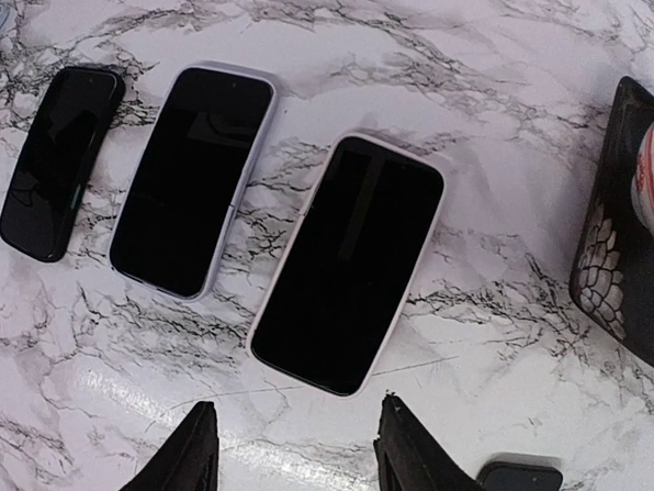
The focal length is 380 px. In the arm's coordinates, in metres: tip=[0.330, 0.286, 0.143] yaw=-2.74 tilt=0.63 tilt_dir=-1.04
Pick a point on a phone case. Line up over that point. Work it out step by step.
Phone case: pixel (360, 134)
Where the gripper would land: (314, 353)
Gap right in the image ≈ 0.030 m
Gap up in the image ≈ 0.129 m
Image right, in the arm's axes = (cos(yaw), sin(yaw)) = (cos(-2.74), sin(-2.74)) = (-0.920, -0.391)
Image up, in the arm's axes = (-sin(yaw), cos(yaw)) = (0.391, -0.920)
Move = gap right × image right + gap up × image up = 0.030 × (-0.920, -0.391) + 0.129 × (0.391, -0.920) = (0.023, -0.130) m
New position = tip + move = (0.330, 0.286) + (0.023, -0.130) = (0.353, 0.156) m
Length of the move = √(0.023² + (-0.130)²) = 0.132 m
Already lined up (within 0.02 m)? 0.132 ≥ 0.02, so no
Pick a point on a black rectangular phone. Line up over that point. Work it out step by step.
Black rectangular phone: pixel (196, 164)
Where the gripper would land: (314, 353)
Gap right in the image ≈ -0.072 m
Gap up in the image ≈ 0.113 m
Image right, in the arm's axes = (cos(yaw), sin(yaw)) = (cos(-2.74), sin(-2.74)) = (-0.920, -0.391)
Image up, in the arm's axes = (-sin(yaw), cos(yaw)) = (0.391, -0.920)
Move = gap right × image right + gap up × image up = -0.072 × (-0.920, -0.391) + 0.113 × (0.391, -0.920) = (0.110, -0.076) m
New position = tip + move = (0.330, 0.286) + (0.110, -0.076) = (0.440, 0.210) m
Length of the move = √(0.110² + (-0.076)²) = 0.134 m
Already lined up (within 0.02 m)? 0.134 ≥ 0.02, so no
